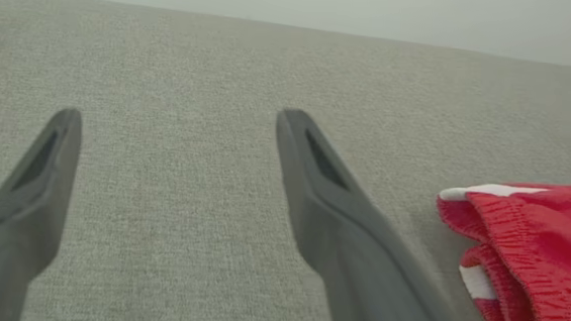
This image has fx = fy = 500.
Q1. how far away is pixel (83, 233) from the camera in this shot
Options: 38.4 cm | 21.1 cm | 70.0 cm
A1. 21.1 cm

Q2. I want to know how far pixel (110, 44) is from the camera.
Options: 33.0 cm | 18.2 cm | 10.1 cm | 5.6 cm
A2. 33.0 cm

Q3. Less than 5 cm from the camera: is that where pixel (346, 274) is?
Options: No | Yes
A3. No

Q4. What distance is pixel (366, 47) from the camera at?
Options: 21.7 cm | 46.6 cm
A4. 46.6 cm

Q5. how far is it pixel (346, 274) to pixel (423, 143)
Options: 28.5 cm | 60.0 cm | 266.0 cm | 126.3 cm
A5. 28.5 cm

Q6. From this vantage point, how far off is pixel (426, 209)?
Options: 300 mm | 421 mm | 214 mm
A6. 300 mm

